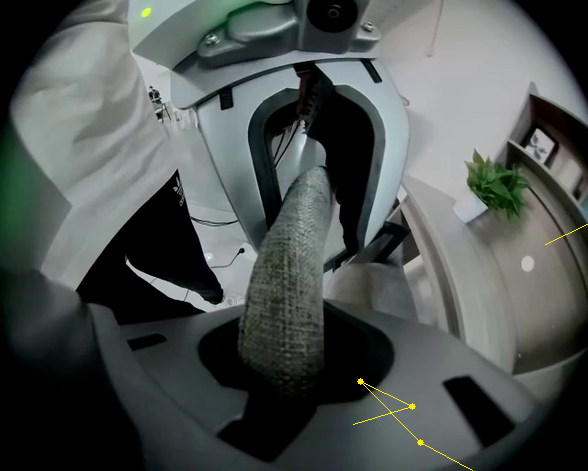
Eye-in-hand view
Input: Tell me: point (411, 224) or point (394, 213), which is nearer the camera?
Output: Point (411, 224).
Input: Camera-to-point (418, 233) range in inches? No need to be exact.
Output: Around 11 in.
